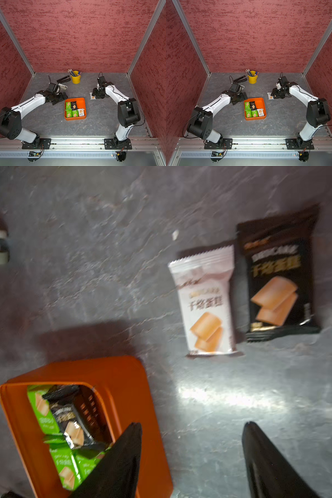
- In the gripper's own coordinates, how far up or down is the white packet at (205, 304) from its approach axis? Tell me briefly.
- 3.5 centimeters up in the wrist view.
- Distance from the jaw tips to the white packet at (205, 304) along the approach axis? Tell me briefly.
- Roughly 8.6 centimeters ahead of the tips.
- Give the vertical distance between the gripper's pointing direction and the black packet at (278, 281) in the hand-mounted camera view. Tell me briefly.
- About 5.7 centimeters up.
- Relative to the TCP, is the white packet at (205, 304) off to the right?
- Yes
